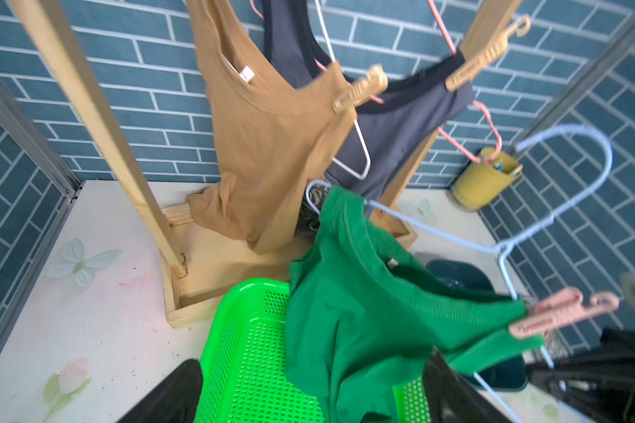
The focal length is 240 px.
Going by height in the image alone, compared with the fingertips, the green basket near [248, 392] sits lower.
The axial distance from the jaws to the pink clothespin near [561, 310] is 8.3 cm.
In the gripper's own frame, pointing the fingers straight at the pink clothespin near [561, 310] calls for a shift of 20.8 cm to the right and 5.8 cm down.
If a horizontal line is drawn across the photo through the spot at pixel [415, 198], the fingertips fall below it.
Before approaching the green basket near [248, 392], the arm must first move 10.3 cm to the left and 32.4 cm down.
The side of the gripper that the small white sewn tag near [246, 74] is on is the left.
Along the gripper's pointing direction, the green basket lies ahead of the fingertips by 17.6 cm.
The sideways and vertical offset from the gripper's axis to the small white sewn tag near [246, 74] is 7.5 cm to the left and 11.2 cm up.
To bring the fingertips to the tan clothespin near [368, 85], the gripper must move 5.6 cm to the right, 9.8 cm up and 19.6 cm forward.
